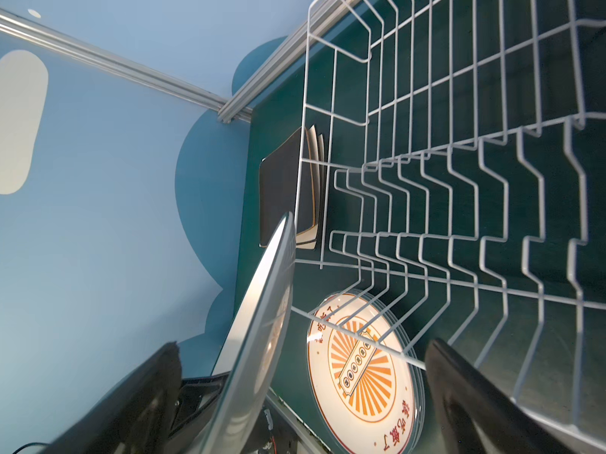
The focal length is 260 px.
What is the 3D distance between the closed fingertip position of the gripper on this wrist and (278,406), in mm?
569

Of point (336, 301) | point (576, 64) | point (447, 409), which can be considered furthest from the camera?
point (336, 301)

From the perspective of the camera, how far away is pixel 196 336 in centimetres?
79.4

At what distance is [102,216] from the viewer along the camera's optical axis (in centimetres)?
65.1

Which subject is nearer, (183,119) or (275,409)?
(275,409)

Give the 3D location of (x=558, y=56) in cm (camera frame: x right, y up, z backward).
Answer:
(23.9, 14.9, -23.3)

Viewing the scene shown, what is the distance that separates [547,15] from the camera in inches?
9.35

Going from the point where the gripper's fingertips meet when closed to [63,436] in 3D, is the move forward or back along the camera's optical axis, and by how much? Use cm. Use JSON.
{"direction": "back", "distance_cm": 3.8}

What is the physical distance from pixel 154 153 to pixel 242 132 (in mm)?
291

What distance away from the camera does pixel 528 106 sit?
0.247 m

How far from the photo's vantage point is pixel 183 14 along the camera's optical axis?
0.501 meters

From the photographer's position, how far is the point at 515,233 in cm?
25.8

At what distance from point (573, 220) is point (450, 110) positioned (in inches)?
6.10

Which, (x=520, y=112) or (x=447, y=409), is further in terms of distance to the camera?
(x=520, y=112)

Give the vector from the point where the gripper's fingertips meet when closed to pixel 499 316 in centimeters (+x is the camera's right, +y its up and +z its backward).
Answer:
(20.1, -4.1, -17.1)

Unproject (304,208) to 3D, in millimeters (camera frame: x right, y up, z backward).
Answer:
(3, 36, -482)

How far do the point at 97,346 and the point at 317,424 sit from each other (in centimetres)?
57.5

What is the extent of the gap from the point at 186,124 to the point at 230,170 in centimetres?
18.5

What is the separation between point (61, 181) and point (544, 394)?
914 mm

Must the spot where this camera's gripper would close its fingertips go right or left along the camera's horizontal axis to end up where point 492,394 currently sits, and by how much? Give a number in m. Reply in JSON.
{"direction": "right", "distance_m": 0.052}

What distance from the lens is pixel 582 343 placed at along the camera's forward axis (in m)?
0.222

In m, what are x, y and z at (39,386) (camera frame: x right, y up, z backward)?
(-0.600, -0.338, -0.593)

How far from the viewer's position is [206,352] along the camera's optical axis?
81.4 cm

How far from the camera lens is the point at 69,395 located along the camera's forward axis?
24.62 inches

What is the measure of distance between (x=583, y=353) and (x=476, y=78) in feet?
0.857

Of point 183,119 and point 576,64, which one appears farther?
point 183,119

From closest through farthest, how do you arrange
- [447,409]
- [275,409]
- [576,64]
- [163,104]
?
[447,409]
[576,64]
[275,409]
[163,104]
